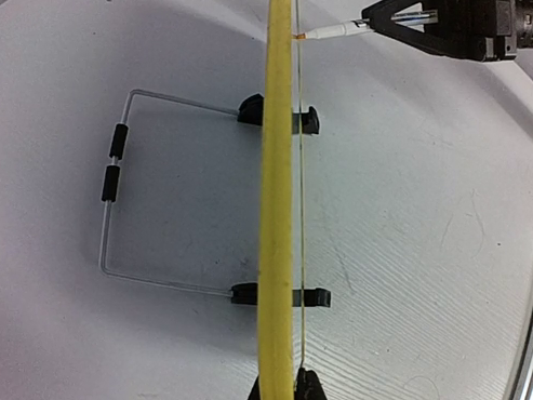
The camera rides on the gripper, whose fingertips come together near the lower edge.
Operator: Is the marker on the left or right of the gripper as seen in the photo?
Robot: The answer is right.
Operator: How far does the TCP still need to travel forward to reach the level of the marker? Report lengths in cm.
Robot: The marker is 20.5cm ahead.
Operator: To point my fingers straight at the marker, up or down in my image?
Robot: Head up to aim at the marker.
